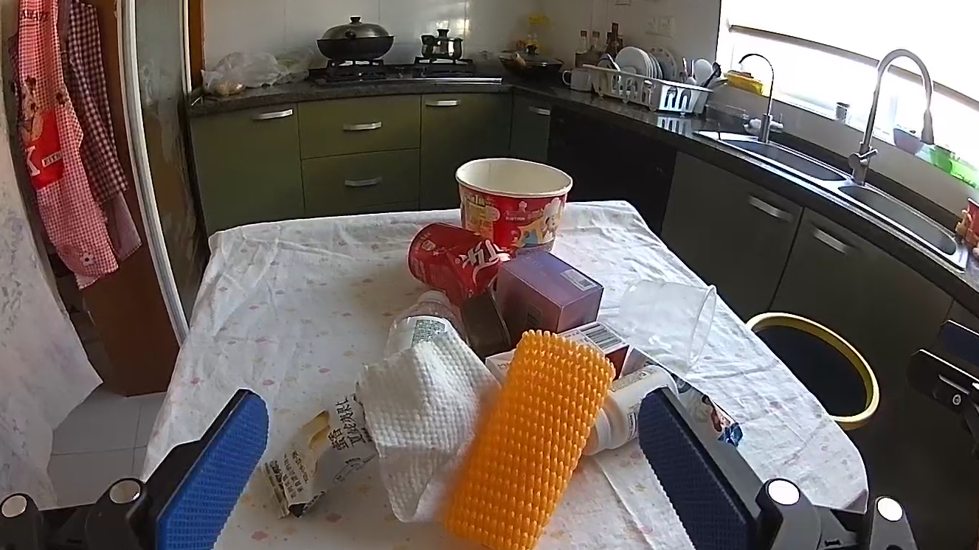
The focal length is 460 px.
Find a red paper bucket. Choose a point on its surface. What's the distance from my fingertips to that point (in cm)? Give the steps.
Where the fingertips would meet: pixel (443, 390), depth ≈ 13.1 cm
Red paper bucket: pixel (513, 201), depth ≈ 46.5 cm
Forward = object depth − fingertip depth = 46.5 − 13.1 = 33.4 cm
Right of the fingertips ≈ 7.2 cm
Down from the fingertips ≈ -10.8 cm
Straight-line distance = √(forward² + right² + down²) = √(33.4² + 7.2² + (-10.8)²) = 35.8 cm
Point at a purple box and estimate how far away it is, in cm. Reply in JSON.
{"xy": [547, 290], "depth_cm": 35.4}
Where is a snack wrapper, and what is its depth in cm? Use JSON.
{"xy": [313, 459], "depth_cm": 24.9}
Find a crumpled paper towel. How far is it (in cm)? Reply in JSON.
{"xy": [427, 412], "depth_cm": 24.6}
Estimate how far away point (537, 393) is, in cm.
27.0
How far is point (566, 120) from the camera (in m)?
1.48
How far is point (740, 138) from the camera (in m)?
1.12
